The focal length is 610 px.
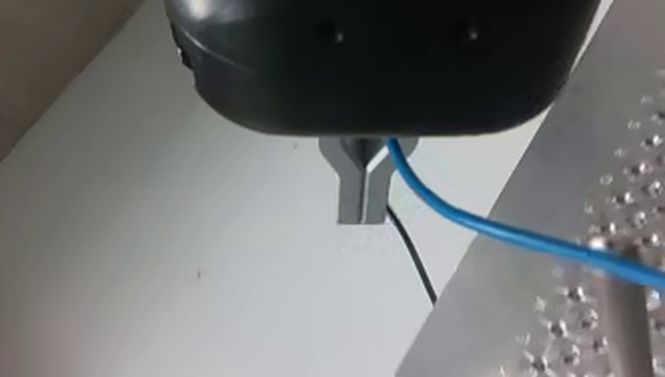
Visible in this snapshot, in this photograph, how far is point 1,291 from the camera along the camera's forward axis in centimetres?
166.4

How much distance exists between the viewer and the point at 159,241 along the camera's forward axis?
59.39 inches

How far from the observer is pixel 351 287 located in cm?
118.2

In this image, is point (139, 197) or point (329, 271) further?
point (139, 197)

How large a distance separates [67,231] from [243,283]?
0.68m

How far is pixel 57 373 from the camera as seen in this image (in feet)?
4.55

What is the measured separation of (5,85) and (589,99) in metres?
2.09

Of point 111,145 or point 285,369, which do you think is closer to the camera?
point 285,369

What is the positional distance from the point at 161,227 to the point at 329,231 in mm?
497

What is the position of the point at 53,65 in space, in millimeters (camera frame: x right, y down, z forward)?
(-983, -434, 2123)

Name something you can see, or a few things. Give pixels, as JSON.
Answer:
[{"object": "post", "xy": [629, 331]}, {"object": "cable", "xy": [523, 233]}]

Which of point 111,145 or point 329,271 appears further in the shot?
point 111,145

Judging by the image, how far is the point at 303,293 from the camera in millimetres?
1225

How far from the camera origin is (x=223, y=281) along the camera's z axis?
1.34 metres

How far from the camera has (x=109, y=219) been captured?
164.7cm

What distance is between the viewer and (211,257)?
1395 millimetres

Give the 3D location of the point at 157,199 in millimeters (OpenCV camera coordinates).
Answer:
(-467, 29, 1608)

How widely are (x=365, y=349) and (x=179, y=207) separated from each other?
687 millimetres
